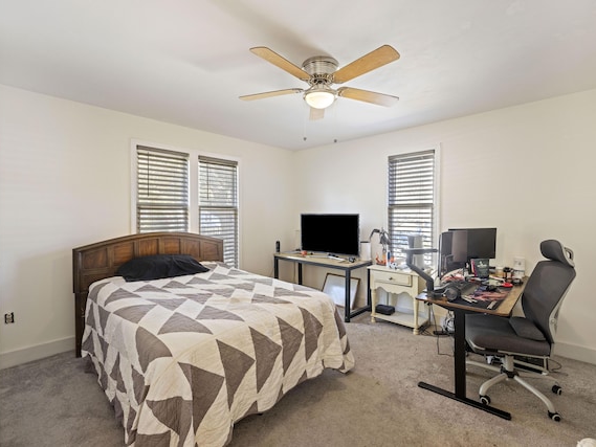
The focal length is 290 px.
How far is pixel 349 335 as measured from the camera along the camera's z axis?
341 cm

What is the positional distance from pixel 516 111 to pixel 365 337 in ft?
9.64

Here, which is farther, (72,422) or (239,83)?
(239,83)

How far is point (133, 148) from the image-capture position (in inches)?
139

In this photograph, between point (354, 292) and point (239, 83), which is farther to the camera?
point (354, 292)

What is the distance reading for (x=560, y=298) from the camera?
1960 mm

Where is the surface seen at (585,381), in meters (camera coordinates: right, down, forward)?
(2.40, 1.32, 2.39)

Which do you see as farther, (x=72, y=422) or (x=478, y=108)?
(x=478, y=108)

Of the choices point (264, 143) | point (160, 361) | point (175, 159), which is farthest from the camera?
point (264, 143)

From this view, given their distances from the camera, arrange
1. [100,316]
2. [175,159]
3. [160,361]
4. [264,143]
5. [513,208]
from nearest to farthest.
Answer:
[160,361] < [100,316] < [513,208] < [175,159] < [264,143]

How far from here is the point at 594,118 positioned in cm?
264

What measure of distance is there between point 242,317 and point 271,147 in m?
3.55

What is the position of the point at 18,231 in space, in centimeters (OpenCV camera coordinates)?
(-262, 8, 286)

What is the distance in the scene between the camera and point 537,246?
294cm

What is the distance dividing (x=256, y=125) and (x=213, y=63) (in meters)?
1.53

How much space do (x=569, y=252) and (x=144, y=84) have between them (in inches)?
148

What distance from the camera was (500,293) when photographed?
2.36m

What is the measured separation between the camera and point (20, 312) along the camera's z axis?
289 cm

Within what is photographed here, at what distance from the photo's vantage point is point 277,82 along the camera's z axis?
256 centimetres

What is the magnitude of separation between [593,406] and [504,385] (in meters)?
0.54

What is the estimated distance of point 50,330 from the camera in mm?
3052

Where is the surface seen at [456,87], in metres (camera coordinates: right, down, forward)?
(1.44, -1.23, 2.63)

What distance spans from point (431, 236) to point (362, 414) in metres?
2.38
